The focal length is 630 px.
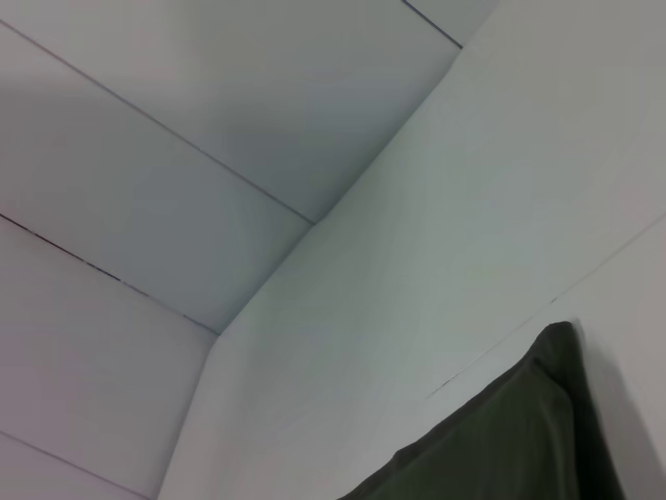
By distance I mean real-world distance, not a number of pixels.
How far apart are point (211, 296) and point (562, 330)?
96.5 cm

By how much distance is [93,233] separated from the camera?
3.915 feet

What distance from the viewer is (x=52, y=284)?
1185 mm

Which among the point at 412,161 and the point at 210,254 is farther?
the point at 210,254

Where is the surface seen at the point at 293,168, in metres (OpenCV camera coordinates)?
(-0.076, -0.143, 1.064)

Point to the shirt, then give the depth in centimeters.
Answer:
[520, 439], 37.7 centimeters

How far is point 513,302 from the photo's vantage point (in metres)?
0.469

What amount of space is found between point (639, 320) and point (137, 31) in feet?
2.715

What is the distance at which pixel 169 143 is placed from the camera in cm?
105.4

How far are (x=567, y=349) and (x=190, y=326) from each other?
41.02 inches

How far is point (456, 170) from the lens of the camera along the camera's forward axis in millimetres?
704

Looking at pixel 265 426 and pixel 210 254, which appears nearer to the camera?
pixel 265 426

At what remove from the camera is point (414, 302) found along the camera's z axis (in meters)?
0.611

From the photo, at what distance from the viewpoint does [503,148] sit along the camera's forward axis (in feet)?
2.064

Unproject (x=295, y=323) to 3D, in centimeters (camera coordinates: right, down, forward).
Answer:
(-6.4, 10.3, 91.8)

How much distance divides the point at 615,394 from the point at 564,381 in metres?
0.031

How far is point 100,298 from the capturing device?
1229 millimetres
